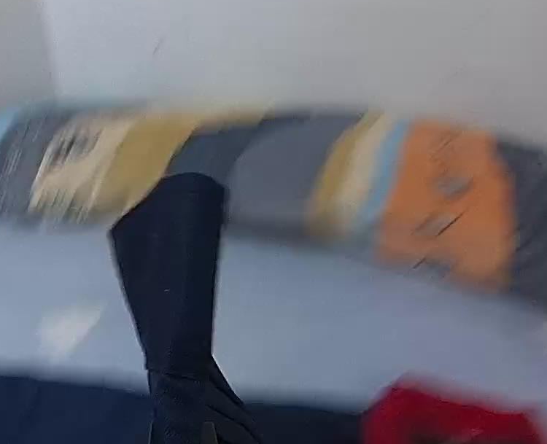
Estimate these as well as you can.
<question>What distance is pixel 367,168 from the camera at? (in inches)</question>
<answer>25.5 in</answer>
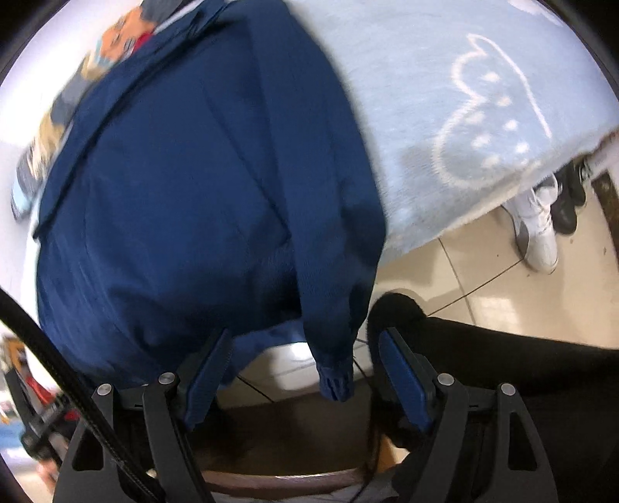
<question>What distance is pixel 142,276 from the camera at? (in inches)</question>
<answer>5.5 in</answer>
